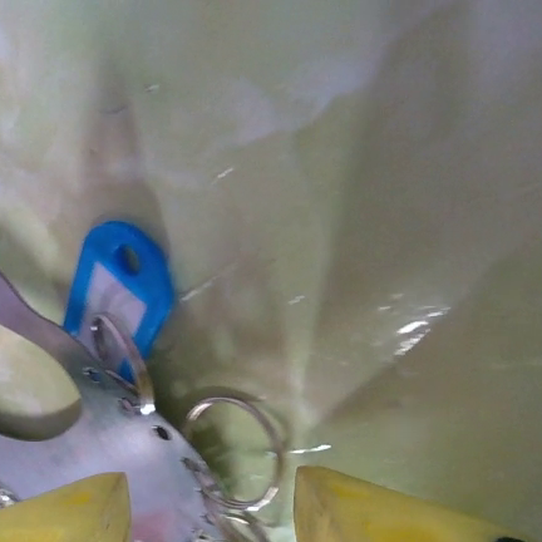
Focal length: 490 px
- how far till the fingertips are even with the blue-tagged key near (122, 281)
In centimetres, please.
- About 1.9 centimetres
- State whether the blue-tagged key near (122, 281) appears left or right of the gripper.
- Left
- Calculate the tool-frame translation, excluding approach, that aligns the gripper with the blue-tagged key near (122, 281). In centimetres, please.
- 1.7 centimetres left, 3.6 centimetres up
